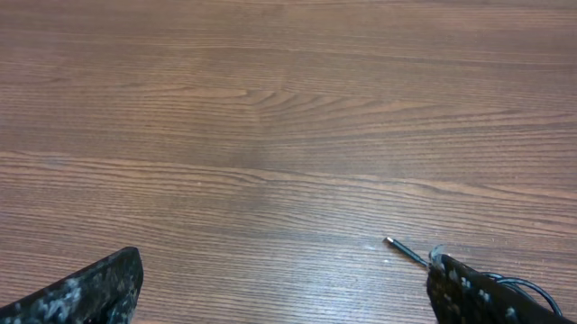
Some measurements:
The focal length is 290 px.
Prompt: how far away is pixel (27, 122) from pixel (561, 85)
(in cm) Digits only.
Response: 72.8

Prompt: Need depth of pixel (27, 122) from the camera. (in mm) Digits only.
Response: 365

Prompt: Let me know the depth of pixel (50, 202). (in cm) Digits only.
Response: 31.1

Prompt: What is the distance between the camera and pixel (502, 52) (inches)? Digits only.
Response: 18.0

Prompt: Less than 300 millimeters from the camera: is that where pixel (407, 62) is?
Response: No.

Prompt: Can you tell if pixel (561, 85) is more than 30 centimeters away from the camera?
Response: Yes.

